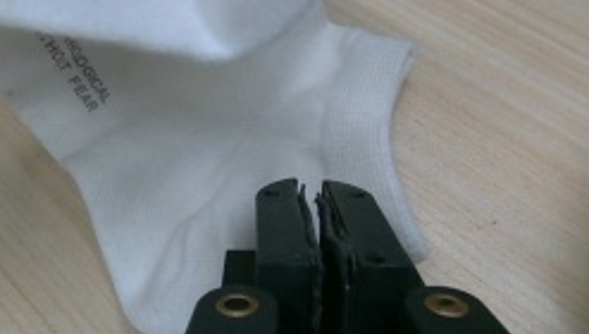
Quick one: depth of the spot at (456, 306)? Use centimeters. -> 7 cm
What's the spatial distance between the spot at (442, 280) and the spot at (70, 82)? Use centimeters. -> 9 cm
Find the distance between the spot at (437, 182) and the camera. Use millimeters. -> 127 mm
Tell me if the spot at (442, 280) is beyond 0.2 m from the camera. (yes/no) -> no
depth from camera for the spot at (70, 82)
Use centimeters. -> 10 cm
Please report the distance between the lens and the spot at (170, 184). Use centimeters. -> 10 cm
